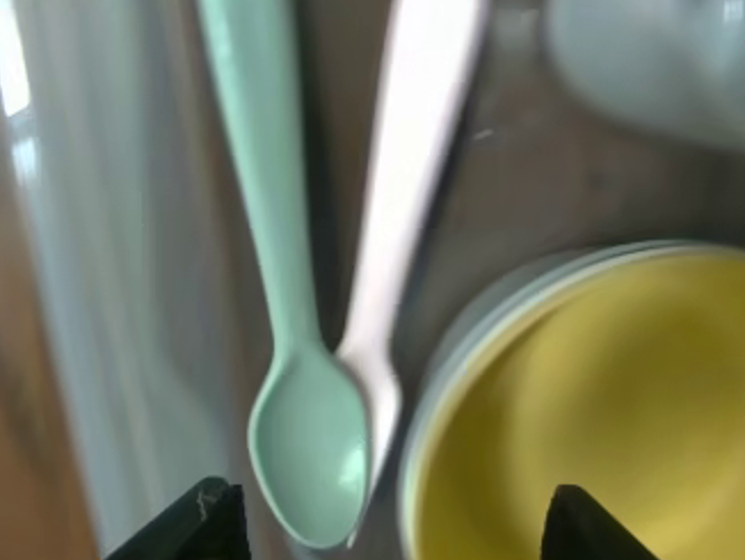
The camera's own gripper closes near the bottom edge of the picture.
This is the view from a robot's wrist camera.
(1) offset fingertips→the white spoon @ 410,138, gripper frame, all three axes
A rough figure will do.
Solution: Roughly 1 cm to the right, 2 cm up and 12 cm forward.
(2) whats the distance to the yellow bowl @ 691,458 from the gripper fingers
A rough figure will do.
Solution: My estimate: 15 cm.
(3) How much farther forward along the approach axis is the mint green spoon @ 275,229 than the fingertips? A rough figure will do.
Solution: The mint green spoon @ 275,229: 11 cm.
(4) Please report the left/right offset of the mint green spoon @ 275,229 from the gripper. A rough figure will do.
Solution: My estimate is 3 cm to the left.
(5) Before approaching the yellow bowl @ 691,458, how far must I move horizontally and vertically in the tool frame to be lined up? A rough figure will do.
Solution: To center the yellow bowl @ 691,458 on the tool axis, the gripper moves 9 cm to the right and 7 cm down.
